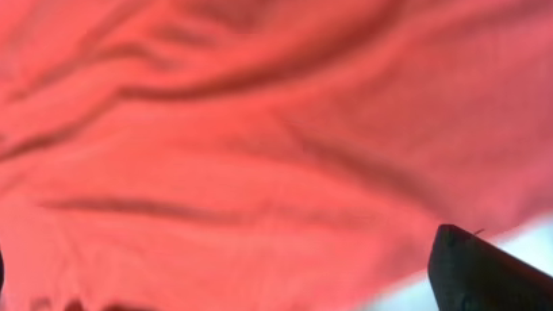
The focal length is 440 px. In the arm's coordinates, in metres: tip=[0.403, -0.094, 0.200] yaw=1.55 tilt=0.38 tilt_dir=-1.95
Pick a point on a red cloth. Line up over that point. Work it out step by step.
Red cloth: pixel (290, 61)
Where the gripper would land: (327, 67)
Error right in the image ~ -0.025 m
Error up in the image ~ 0.001 m
Image right, in the arm's axes = (cos(yaw), sin(yaw)) = (cos(1.55), sin(1.55)) = (0.021, 1.000)
Image up, in the arm's axes = (-sin(yaw), cos(yaw)) = (-1.000, 0.021)
Move = error right * image right + error up * image up = -0.025 * (0.021, 1.000) + 0.001 * (-1.000, 0.021) = (-0.002, -0.025) m
Target = tip + move = (0.403, -0.094) + (-0.002, -0.025) = (0.401, -0.119) m
Length of the move = sqrt((-0.002)**2 + (-0.025)**2) = 0.025 m
Lined up already (within 0.02 m)? 0.025 >= 0.02, so no
